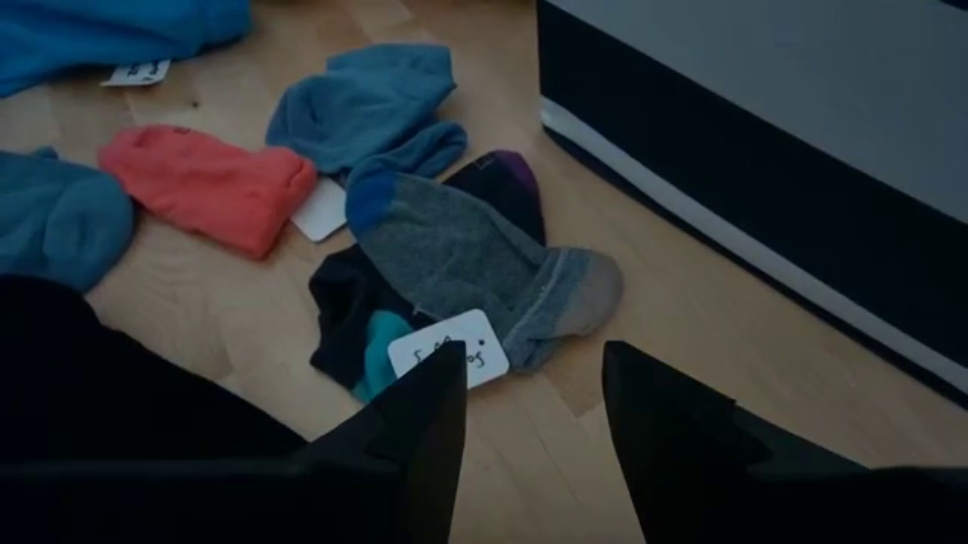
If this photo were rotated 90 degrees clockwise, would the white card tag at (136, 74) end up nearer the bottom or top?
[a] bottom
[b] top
b
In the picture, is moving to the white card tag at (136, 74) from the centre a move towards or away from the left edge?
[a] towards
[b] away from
a
